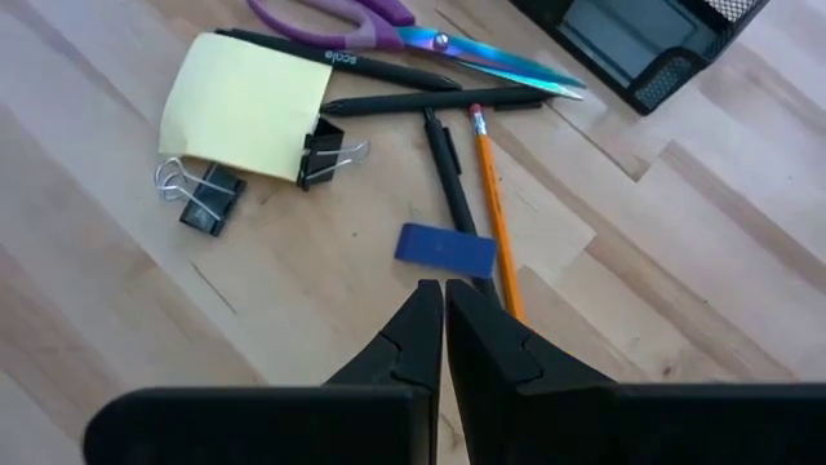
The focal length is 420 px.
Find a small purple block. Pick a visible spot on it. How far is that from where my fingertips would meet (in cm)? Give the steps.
Where the fingertips would meet: at (451, 304), depth ≈ 10.9 cm
Small purple block: at (445, 249), depth ≈ 21.5 cm
Forward = object depth - fingertip depth = 21.5 - 10.9 = 10.6 cm
Right of the fingertips ≈ 0.7 cm
Down from the fingertips ≈ -1.0 cm
Total distance = √(forward² + right² + down²) = √(10.6² + 0.7² + (-1.0)²) = 10.7 cm
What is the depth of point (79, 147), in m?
0.217
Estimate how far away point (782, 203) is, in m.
0.261
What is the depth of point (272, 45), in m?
0.237
